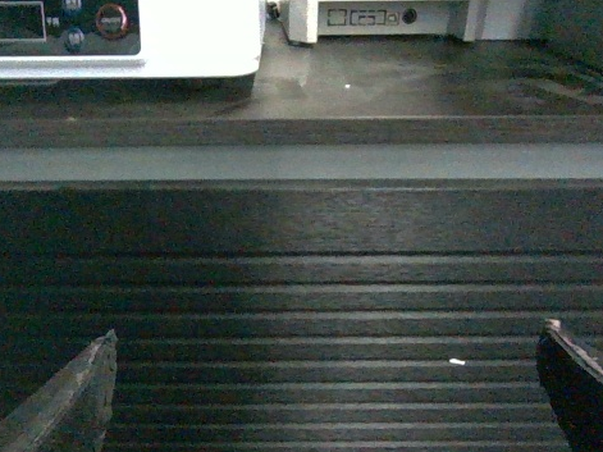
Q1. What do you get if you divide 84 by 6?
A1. 84 divided by 6 is 14.

Q2. From this vantage point, how far off is the surface at (x=347, y=219)? Answer in a sentence.
A2. The camera depth at the surface at (x=347, y=219) is 30.6 cm.

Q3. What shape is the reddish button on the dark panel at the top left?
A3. The reddish button is round.

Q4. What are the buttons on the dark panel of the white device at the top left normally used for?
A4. They are normally pressed to operate the device.

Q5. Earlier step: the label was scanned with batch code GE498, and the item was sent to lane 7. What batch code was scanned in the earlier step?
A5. GE498

Q6. What's the distance between the scale at (x=176, y=23) and the surface at (x=393, y=296)? Answer in a sentence.
A6. The real-world distance between the scale at (x=176, y=23) and the surface at (x=393, y=296) is approximately 20.5 cm.

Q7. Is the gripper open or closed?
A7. The gripper is open, with its two fingers well apart.

Q8. How far is the surface at (x=393, y=296) from me, looking through this camera? Answer in a sentence.
A8. The depth of the surface at (x=393, y=296) is 31.5 cm.

